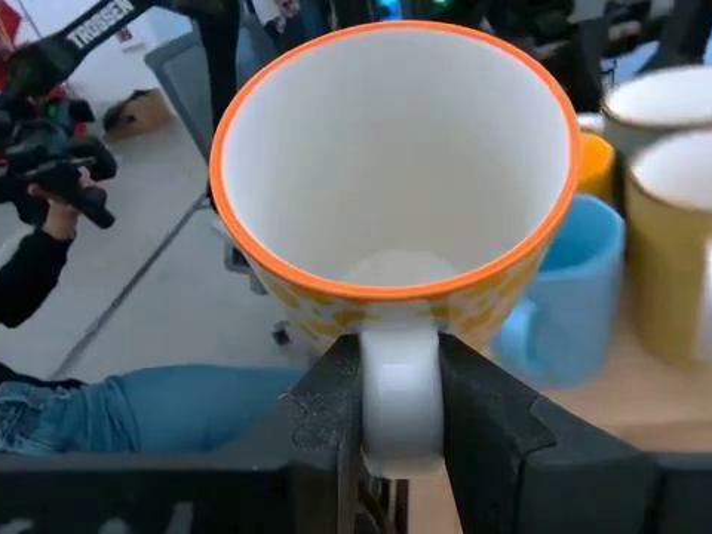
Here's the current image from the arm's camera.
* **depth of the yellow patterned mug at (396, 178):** 150mm
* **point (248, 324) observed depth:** 2145mm
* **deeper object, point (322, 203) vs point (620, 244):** point (620, 244)
